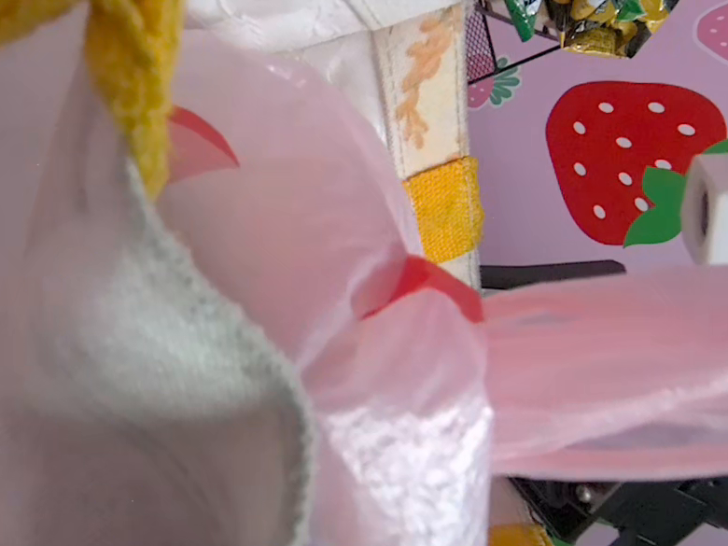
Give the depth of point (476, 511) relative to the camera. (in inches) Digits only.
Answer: 4.5
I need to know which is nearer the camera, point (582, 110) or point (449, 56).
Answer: point (449, 56)
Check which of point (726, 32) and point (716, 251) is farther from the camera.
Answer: point (726, 32)
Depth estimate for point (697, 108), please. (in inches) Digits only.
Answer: 28.7
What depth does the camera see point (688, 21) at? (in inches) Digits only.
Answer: 28.8
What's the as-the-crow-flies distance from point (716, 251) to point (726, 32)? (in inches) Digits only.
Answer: 22.8
